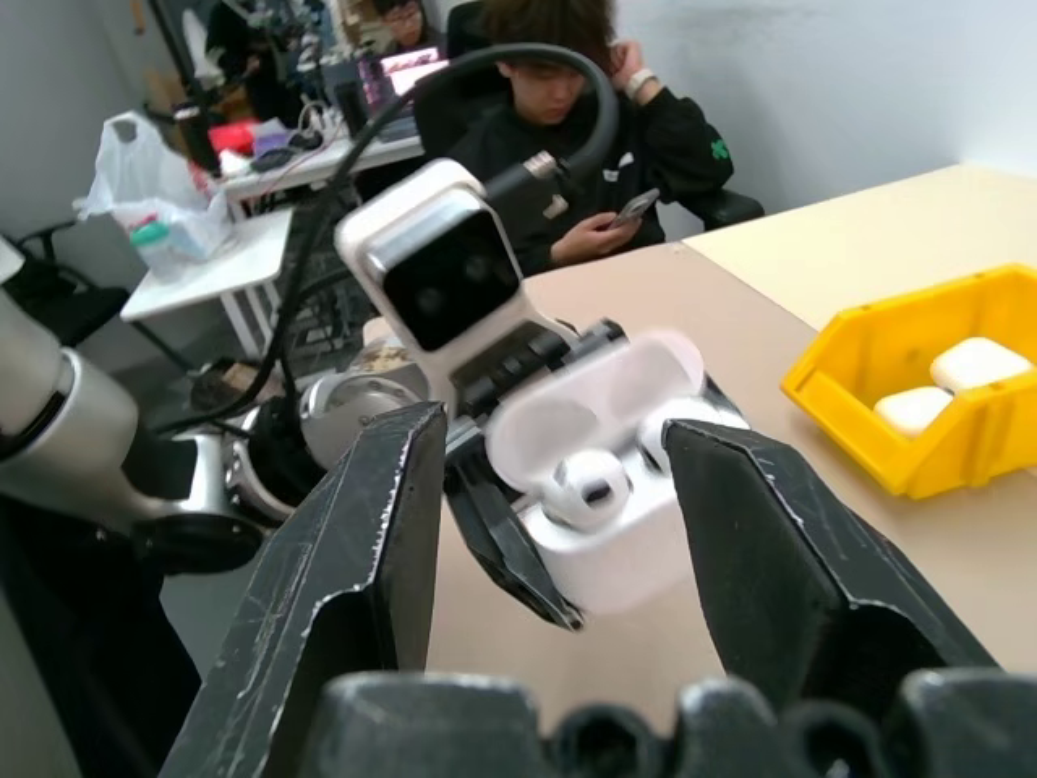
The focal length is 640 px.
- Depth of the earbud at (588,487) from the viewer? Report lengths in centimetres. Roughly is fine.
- About 13 cm.
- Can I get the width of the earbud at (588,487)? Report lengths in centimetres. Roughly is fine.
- Maybe 2 cm.
